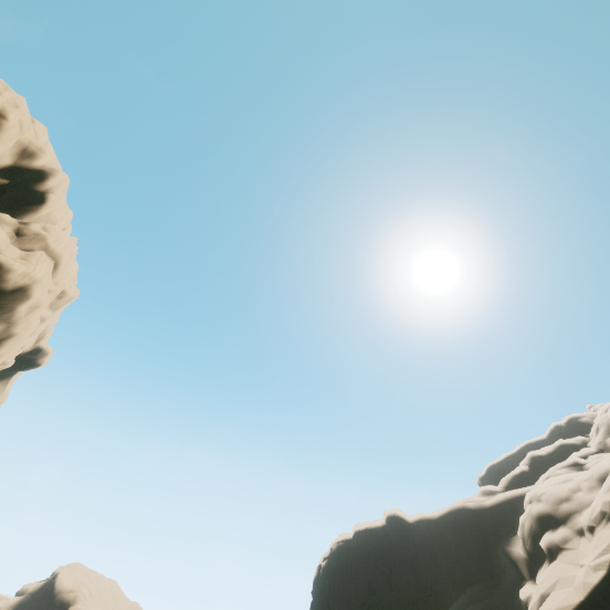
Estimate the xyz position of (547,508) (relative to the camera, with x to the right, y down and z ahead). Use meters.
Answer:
(16.72, 14.15, 24.95)

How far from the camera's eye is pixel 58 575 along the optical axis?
72934mm

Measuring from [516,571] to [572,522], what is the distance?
543 centimetres

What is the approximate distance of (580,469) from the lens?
30.2 metres

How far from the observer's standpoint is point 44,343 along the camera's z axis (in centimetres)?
3731

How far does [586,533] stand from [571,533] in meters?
1.15

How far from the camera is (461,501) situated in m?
32.9

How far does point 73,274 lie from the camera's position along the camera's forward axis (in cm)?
3169

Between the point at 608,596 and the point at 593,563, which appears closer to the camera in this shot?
the point at 608,596

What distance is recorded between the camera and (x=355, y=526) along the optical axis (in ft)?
130

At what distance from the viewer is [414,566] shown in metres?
33.2

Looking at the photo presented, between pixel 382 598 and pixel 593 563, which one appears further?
pixel 382 598

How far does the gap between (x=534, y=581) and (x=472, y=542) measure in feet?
28.3

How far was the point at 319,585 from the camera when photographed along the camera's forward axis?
37855 millimetres

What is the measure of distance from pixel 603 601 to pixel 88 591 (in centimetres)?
9208

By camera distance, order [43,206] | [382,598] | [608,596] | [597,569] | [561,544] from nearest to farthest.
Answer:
[608,596]
[597,569]
[561,544]
[43,206]
[382,598]

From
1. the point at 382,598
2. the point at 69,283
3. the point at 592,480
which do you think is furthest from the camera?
the point at 382,598

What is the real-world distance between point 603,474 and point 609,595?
423 inches

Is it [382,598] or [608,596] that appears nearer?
[608,596]

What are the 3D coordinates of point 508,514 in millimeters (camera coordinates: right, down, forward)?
(17243, 17855, 30524)

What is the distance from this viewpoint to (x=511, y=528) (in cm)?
2908

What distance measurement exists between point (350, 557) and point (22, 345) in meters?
38.2

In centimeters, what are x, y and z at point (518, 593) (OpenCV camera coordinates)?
(1349, 1836, 2273)
